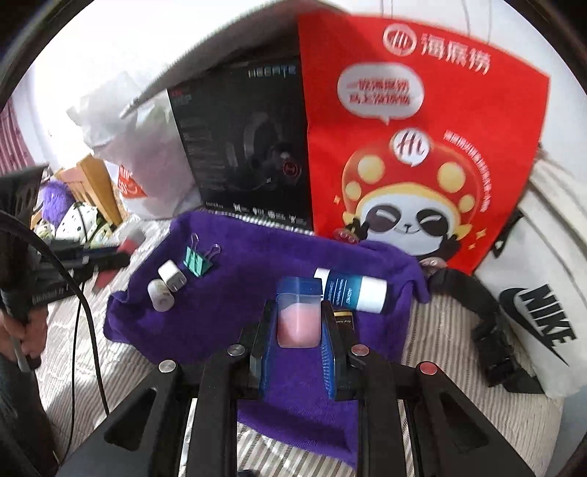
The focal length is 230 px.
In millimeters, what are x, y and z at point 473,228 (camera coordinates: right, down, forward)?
(188, -23, 187)

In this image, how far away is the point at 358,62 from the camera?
13.2 cm

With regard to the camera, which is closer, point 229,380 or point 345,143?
point 229,380

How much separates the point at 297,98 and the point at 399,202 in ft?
0.484

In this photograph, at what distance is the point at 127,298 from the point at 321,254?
0.845ft

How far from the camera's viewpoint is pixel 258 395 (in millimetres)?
65

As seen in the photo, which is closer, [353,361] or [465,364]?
[353,361]

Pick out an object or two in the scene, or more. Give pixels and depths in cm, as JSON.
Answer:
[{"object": "bed", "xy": [458, 367], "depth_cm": 17.3}, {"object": "box", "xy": [249, 146], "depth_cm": 25.5}, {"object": "purple towel", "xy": [239, 293], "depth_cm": 26.0}, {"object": "bottle", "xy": [354, 289], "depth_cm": 21.4}, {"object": "binder clip", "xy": [198, 258], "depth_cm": 27.8}, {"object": "pink jar", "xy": [297, 317], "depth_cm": 10.5}]

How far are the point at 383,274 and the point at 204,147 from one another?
0.955 feet

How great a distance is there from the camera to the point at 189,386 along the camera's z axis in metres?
0.062

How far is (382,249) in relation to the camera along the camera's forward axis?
239 mm

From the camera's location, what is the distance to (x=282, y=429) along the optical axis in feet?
0.506

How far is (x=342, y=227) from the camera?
264 millimetres

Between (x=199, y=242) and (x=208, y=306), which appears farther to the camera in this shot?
(x=199, y=242)

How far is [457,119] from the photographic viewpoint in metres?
0.130

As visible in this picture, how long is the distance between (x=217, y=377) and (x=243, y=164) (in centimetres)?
27.1

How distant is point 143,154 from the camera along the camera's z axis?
261 mm

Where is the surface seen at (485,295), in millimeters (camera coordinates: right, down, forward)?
(223, 56, 196)
